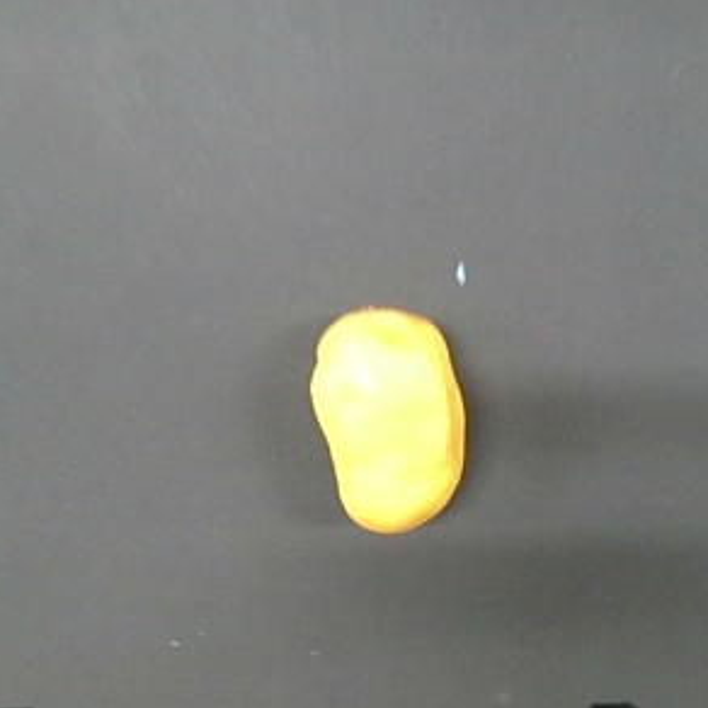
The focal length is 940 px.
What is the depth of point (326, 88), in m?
0.391
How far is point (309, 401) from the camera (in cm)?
42.3
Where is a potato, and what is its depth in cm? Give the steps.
Position in the image: (389, 423)
Edges: (362, 308), (422, 525)
Size in the image = sqrt((422 - 362)^2 + (525 - 308)^2) = 225 px
Physical size ≈ 9.4 cm
Distance = focal length * physical size / size in the image = 940 * 9.4 / 225 = 39.3 cm
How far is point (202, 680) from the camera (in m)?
0.454
